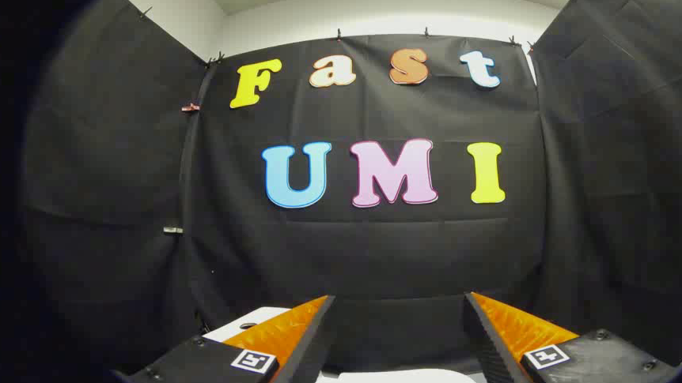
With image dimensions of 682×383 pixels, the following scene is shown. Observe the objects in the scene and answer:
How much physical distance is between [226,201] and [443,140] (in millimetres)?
1089

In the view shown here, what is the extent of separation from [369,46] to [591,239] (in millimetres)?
1681

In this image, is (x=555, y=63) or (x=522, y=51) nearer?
(x=555, y=63)

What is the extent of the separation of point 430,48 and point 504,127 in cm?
74.8

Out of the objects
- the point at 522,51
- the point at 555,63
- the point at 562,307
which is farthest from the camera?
the point at 522,51

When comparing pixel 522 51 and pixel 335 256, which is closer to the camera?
pixel 335 256

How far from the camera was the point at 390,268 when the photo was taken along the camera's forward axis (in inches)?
39.43

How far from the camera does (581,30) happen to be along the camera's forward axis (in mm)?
571

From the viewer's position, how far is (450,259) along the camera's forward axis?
3.151 ft

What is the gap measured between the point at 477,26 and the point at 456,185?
149.0 centimetres

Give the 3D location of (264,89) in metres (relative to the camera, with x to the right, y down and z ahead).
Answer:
(-0.490, -0.684, 1.407)

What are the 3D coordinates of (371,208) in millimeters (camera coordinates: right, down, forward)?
(124, 82, 1064)

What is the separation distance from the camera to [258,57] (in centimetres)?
154.9

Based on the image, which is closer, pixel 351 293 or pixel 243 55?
pixel 351 293

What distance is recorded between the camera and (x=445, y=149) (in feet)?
3.60

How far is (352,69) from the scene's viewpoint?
53.06 inches

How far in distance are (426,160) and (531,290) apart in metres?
0.86

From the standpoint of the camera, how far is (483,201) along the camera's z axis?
991mm

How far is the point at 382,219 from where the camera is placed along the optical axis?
104.5 cm

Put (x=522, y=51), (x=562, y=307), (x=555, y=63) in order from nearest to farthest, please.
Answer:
(x=562, y=307) < (x=555, y=63) < (x=522, y=51)

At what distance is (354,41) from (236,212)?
1.34m

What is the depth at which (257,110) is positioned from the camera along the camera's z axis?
1.35 m

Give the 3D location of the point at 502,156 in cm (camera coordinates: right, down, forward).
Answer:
(74.7, -19.3, 104.1)
